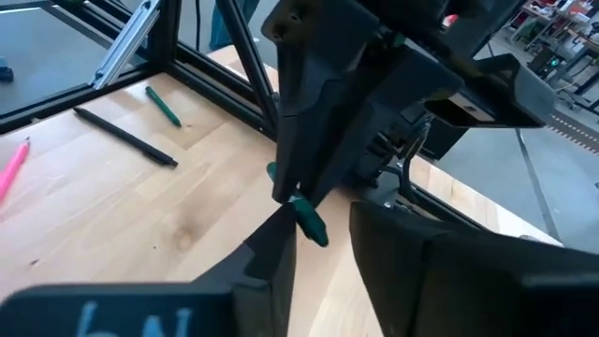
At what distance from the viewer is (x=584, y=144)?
3970mm

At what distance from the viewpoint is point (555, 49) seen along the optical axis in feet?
13.108

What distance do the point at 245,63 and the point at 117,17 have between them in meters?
0.299

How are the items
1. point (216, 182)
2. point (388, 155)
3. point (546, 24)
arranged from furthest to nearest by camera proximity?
point (546, 24) → point (388, 155) → point (216, 182)

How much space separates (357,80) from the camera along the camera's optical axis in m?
0.122

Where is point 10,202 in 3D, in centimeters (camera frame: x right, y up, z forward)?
(-26.7, -3.4, 27.4)

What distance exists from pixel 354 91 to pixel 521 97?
0.247 feet

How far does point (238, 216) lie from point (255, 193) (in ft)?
0.143

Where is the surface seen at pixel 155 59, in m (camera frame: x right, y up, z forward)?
(-0.228, 0.168, 0.470)

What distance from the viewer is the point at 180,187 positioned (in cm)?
35.0

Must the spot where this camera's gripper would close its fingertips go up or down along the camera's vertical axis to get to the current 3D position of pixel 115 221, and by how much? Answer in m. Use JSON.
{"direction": "down", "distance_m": 0.037}

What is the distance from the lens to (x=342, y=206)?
42.5cm

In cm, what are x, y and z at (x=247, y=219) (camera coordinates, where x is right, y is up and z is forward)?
(-6.2, -6.3, 35.3)

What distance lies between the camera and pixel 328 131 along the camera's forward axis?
0.121 m

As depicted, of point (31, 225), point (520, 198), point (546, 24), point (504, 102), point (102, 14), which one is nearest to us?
point (504, 102)

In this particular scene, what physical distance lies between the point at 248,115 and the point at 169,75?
0.492 ft

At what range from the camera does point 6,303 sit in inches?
1.26

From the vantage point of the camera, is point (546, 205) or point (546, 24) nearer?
point (546, 205)

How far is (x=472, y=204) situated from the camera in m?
0.542

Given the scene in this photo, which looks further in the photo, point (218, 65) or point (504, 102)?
point (218, 65)

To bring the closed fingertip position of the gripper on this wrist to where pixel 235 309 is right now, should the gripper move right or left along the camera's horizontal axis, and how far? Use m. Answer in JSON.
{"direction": "left", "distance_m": 0.018}

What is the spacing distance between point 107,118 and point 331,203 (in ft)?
1.032

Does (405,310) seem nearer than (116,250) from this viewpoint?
Yes

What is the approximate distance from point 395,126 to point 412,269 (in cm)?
31.3

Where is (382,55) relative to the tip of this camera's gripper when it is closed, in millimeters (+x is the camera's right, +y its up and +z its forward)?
(22, 62, 10)

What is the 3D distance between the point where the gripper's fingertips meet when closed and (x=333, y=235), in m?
0.285

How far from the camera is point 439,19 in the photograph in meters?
0.121
